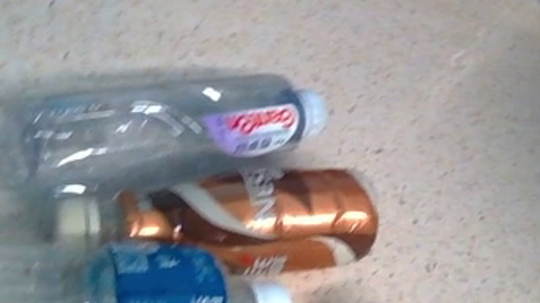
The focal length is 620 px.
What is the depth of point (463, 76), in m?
0.602
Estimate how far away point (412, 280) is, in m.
0.417
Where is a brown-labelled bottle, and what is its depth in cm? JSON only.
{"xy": [270, 221], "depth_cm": 31.0}
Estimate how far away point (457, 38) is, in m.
0.637
